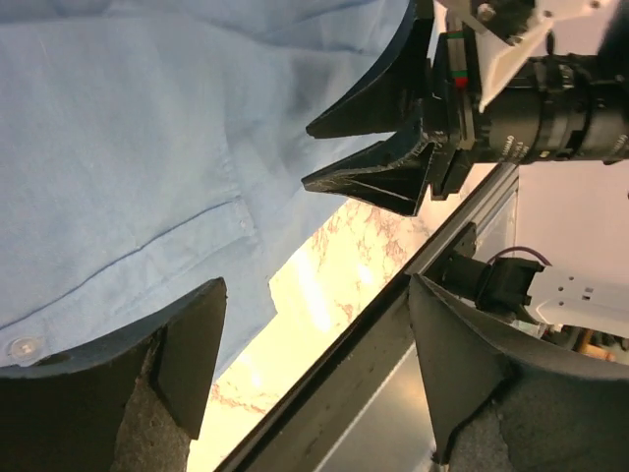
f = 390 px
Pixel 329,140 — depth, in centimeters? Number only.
33.8

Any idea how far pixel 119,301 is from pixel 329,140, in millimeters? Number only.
208

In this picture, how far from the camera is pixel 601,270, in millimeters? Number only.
770

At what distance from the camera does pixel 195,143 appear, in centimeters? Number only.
26.0

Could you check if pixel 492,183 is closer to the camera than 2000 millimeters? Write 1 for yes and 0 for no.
1

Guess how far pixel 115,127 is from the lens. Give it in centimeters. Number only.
22.3

